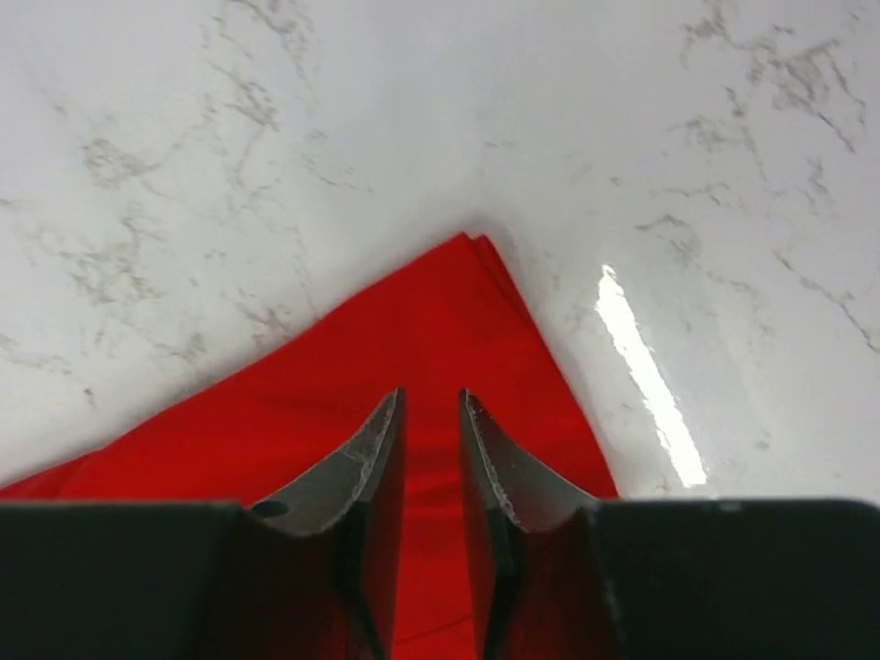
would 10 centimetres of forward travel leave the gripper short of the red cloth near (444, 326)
no
